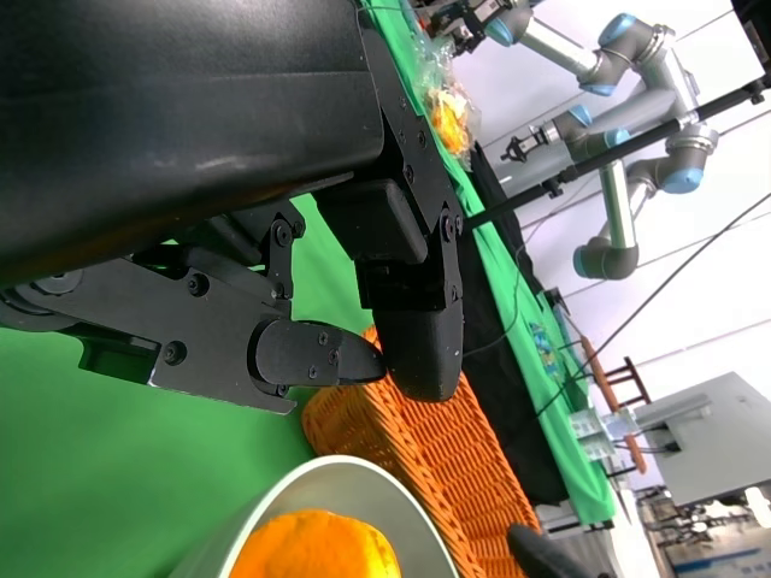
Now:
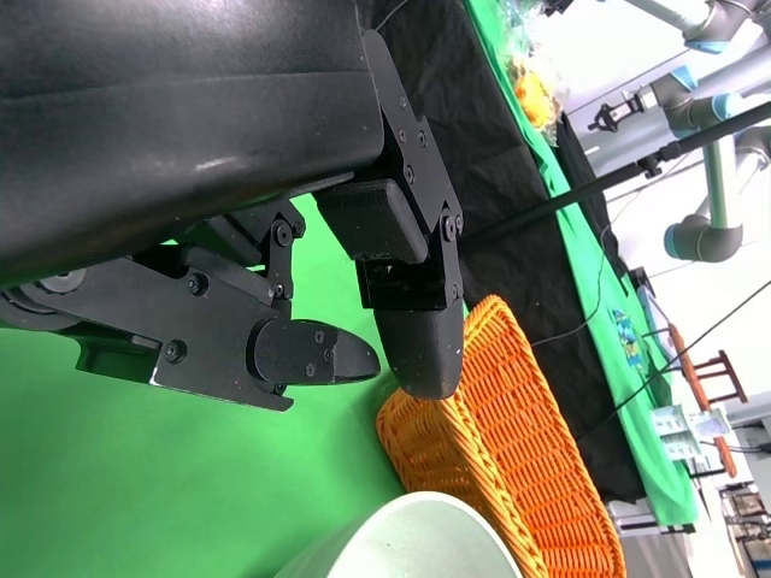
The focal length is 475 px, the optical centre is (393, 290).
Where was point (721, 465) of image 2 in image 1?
[632, 463]
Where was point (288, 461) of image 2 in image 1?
[211, 452]
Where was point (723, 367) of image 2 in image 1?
[629, 373]
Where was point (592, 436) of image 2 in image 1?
[516, 444]
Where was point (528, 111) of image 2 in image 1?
[443, 138]
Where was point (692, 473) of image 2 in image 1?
[608, 473]
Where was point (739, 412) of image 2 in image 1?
[646, 415]
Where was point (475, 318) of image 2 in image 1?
hidden
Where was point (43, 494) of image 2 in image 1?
out of view
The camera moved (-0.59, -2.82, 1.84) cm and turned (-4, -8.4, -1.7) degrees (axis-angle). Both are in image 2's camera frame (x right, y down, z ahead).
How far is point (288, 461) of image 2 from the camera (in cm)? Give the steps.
Same point in image 1: (211, 452)
Lens distortion: small
With the camera's turn undone = (211, 452) rotated by (4, 8.4, 1.7) degrees = (286, 406)
Disparity in y = 406 - 461 = -55 px
Pixels from centre = 406 - 290 = 116 px
Depth = (focal length * move down - pixels from centre * move ahead) / disparity = (475 * (-2.82) - 116 * 1.84) / (-55) = (-1339.5 - 213.44) / (-55) = -1552.94 / (-55) = 28.2 cm
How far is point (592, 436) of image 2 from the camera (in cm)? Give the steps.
Same point in image 1: (516, 444)
Lens distortion: small
With the camera's turn undone = (516, 444) rotated by (4, 8.4, 1.7) degrees = (586, 419)
Disparity in y = 419 - 436 = -17 px
Pixels from centre = 419 - 290 = 129 px
Depth = (focal length * move down - pixels from centre * move ahead) / disparity = (475 * (-2.82) - 129 * 1.84) / (-17) = (-1339.5 - 237.36) / (-17) = -1576.86 / (-17) = 92.8 cm
